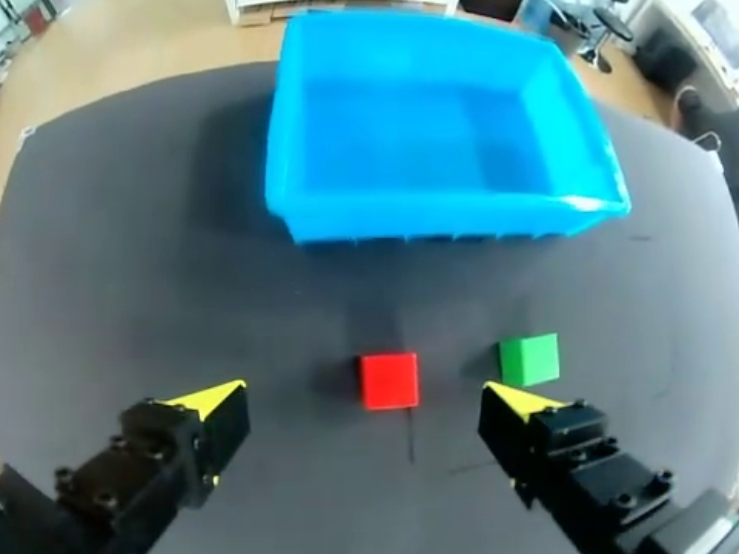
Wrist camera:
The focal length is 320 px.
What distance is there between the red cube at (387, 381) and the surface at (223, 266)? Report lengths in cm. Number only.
13.1

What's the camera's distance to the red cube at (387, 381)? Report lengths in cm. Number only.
16.9

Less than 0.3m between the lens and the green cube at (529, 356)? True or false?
True

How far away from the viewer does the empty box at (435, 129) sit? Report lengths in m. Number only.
0.236

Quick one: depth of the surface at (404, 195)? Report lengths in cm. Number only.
14.6

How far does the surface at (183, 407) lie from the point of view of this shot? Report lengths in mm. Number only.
75

